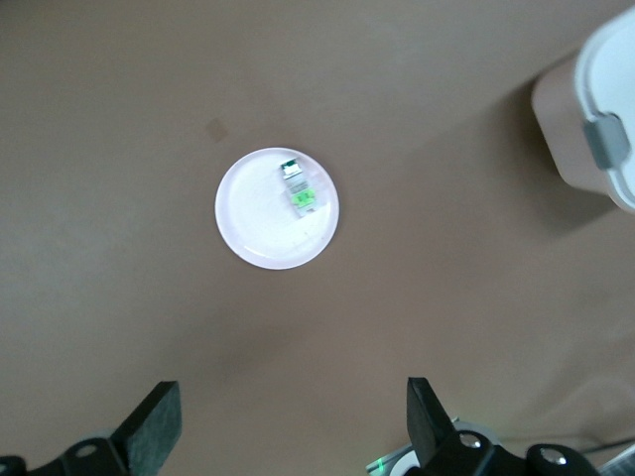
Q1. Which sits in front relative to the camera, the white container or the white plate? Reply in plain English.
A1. Comparing the white container and the white plate, the smaller distance from the camera belongs to the white container.

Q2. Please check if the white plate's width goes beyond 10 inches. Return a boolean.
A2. false

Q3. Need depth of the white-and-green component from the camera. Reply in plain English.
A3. The camera is separated from the white-and-green component by 22.2 inches.

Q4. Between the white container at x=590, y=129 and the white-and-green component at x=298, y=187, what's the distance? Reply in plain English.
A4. As the crow flies, the white container to the white-and-green component is 14.6 inches.

